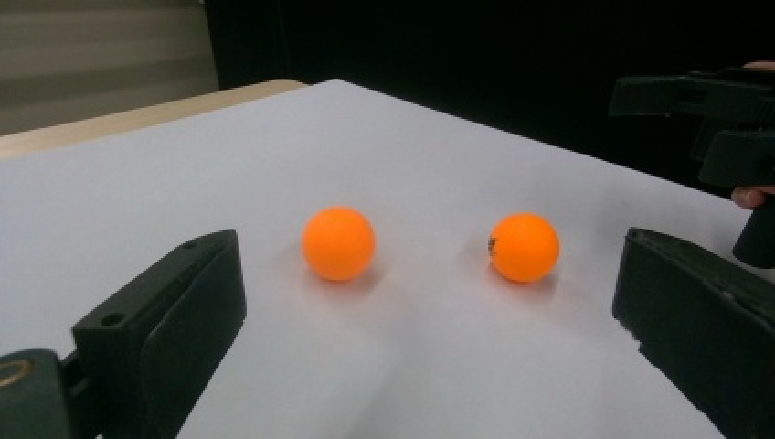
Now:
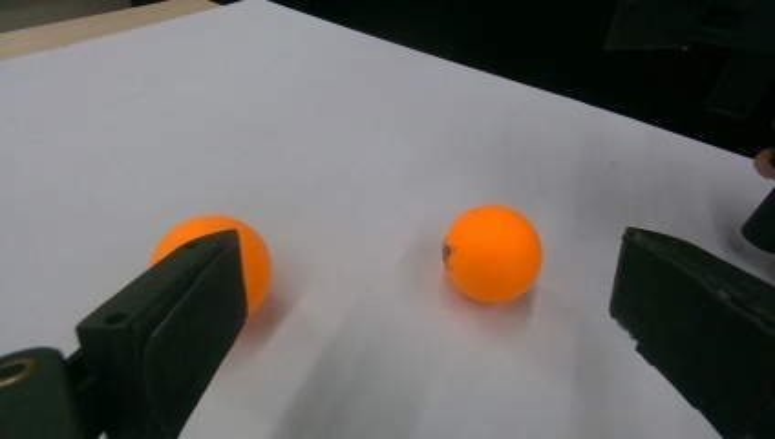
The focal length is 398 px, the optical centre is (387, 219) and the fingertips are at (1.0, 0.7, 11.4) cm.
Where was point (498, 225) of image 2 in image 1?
[528, 225]
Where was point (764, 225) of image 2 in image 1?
[749, 244]
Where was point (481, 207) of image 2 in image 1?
[517, 213]
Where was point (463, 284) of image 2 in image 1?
[502, 266]
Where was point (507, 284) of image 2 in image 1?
[535, 266]
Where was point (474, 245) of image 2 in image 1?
[512, 237]
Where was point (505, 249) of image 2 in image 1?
[534, 241]
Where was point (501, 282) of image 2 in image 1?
[531, 265]
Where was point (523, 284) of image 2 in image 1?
[547, 267]
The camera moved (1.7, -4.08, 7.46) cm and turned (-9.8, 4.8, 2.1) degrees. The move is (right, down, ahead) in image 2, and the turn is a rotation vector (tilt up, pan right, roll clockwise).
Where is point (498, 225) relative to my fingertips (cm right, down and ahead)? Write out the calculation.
Match in image 1: (528, 225)
Lens distortion: small
Corrected for the turn = (528, 225) rotated by (9.8, -4.8, -2.1) degrees = (492, 153)
Shift in y = 153 − 225 = -72 px
Pixels from centre = 153 − 219 = -66 px
Depth = (focal length × move down − pixels from centre × move ahead) ÷ shift = (398 × (-4.08) − (-66) × 7.46) ÷ (-72) = (-1623.84 − (-492.36)) ÷ (-72) = -1131.48 ÷ (-72) = 15.7 cm
Right of the camera = (x − centre x) × depth ÷ focal length = (498 − 387) × 15.7 ÷ 398 = 4.4 cm
Down from the camera = (y − centre y) × depth ÷ focal length = (225 − 219) × 15.7 ÷ 398 = 0.2 cm
Offset = (right, down, depth) − fingertips = (4.4, 0.2, 15.7) − (1.0, 0.7, 11.4) = (3.4, -0.5, 4.3) cm
Between the fingers? no
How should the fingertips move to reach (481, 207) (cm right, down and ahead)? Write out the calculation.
Match in image 1: (517, 213)
Lens distortion: small
Corrected for the turn = (517, 213) rotated by (9.8, -4.8, -2.1) degrees = (481, 141)
Shift in y = 141 − 207 = -66 px
Pixels from centre = 141 − 219 = -78 px
Depth = (focal length × move down − pixels from centre × move ahead) ÷ shift = (398 × (-4.08) − (-78) × 7.46) ÷ (-66) = (-1623.84 − (-581.88)) ÷ (-66) = -1041.96 ÷ (-66) = 15.8 cm
Right of the camera = (x − centre x) × depth ÷ focal length = (481 − 387) × 15.8 ÷ 398 = 3.7 cm
Down from the camera = (y − centre y) × depth ÷ focal length = (207 − 219) × 15.8 ÷ 398 = -0.5 cm
Offset = (right, down, depth) − fingertips = (3.7, -0.5, 15.8) − (1.0, 0.7, 11.4) = (2.7, -1.2, 4.4) cm
Between the fingers? no
